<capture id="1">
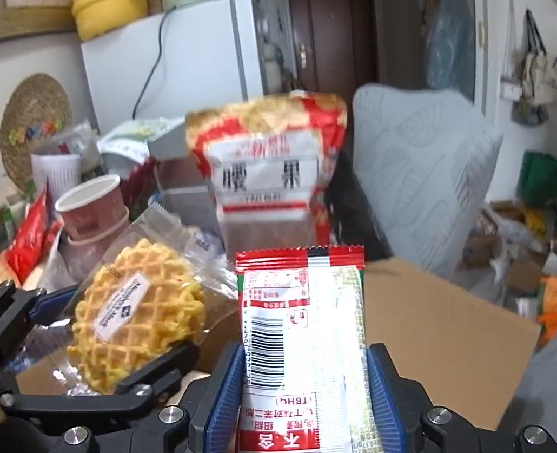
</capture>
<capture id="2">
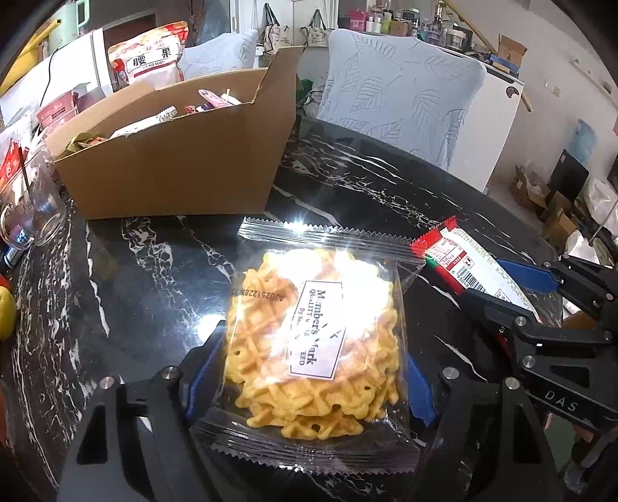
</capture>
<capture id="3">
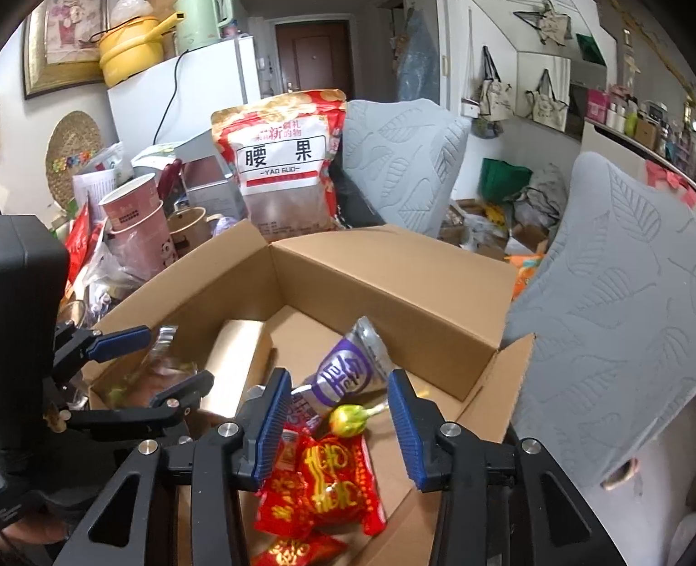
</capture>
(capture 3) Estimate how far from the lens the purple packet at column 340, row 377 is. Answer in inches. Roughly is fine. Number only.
8
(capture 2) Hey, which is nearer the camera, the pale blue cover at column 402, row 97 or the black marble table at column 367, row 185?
black marble table
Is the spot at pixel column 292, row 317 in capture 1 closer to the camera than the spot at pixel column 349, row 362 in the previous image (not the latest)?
No.
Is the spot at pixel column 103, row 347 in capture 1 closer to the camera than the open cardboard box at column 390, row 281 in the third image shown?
Yes.
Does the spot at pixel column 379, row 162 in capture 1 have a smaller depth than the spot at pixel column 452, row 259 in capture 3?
No.
